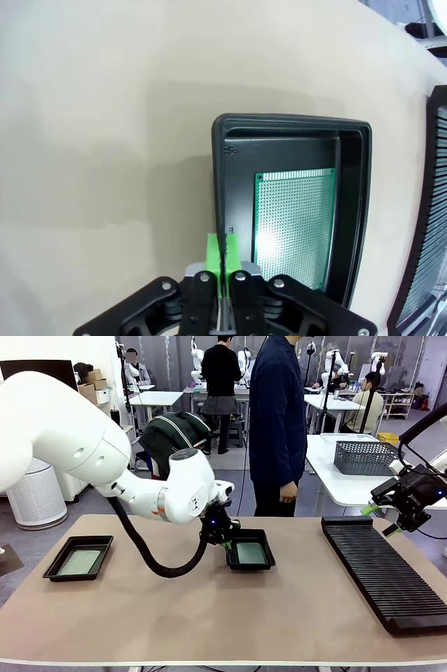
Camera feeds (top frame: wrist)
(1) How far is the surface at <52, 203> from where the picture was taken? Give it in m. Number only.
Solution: 0.148
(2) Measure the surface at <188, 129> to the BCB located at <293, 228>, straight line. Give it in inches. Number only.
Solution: 4.1
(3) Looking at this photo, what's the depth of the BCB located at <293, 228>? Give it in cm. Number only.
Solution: 17.7
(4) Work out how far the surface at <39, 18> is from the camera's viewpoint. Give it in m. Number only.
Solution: 0.124
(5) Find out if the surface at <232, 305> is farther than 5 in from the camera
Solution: no
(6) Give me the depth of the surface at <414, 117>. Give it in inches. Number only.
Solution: 11.2
